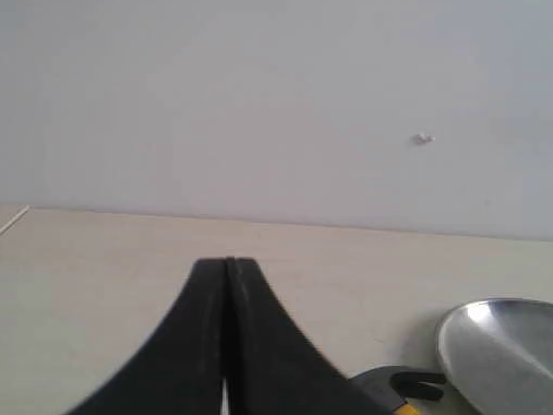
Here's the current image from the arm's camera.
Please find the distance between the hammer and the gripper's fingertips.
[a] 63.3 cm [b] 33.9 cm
[b] 33.9 cm
